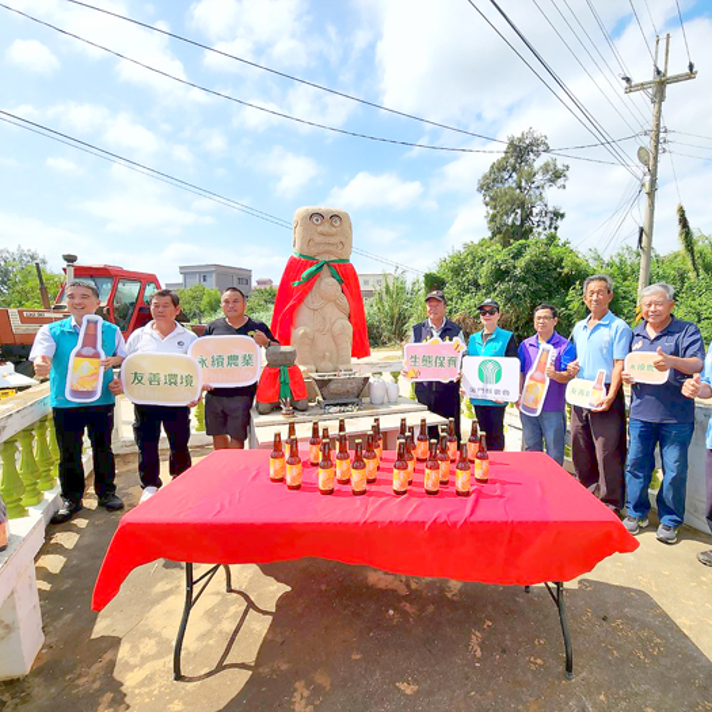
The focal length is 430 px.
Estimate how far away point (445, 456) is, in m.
2.23
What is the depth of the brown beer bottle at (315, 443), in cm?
247.9
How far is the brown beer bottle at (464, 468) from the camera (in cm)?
210.0
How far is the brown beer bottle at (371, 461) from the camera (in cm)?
225.0
